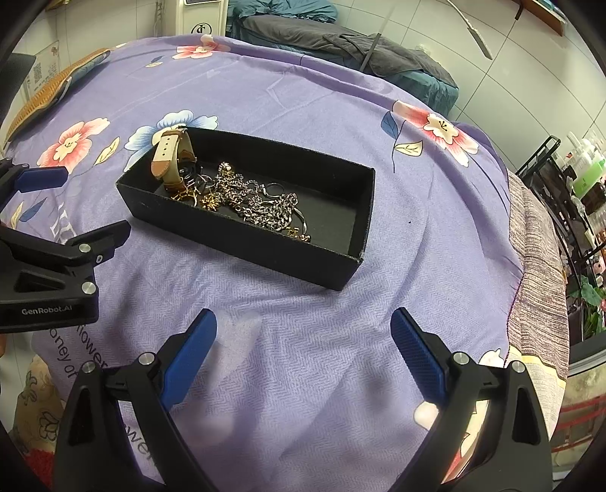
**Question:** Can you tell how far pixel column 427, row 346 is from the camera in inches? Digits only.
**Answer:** 2.9

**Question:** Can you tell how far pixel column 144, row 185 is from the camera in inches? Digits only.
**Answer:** 6.9

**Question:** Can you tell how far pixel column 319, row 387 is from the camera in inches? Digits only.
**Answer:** 4.8

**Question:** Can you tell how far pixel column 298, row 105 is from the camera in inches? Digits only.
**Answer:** 12.0

